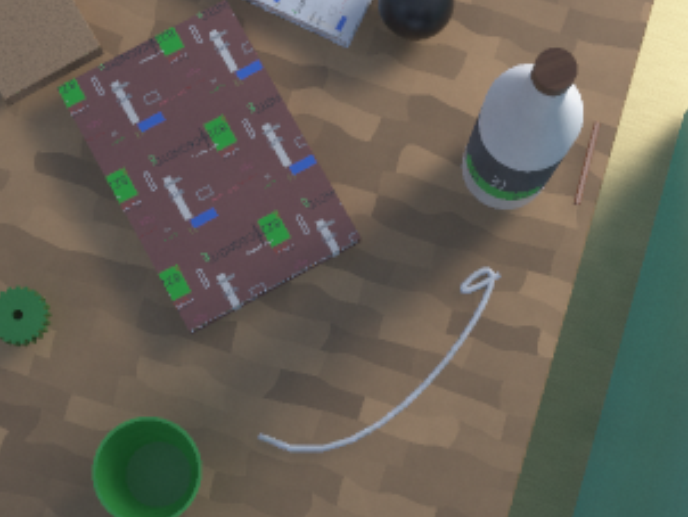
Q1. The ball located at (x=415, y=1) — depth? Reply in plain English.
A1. Depth: 1.32 m.

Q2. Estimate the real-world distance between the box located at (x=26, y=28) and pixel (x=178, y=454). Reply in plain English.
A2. Somewhere around 0.39 m.

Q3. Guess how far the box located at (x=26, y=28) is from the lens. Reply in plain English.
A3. Around 1.35 m.

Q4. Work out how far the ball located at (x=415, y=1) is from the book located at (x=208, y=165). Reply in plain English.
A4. They're about 0.22 m apart.

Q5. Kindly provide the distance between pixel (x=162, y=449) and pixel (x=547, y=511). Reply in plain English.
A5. I'd say 0.74 m.

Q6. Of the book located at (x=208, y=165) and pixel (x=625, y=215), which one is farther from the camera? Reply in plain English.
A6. Pixel (x=625, y=215) is deeper.

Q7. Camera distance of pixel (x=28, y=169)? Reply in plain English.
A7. Maybe 1.36 m.

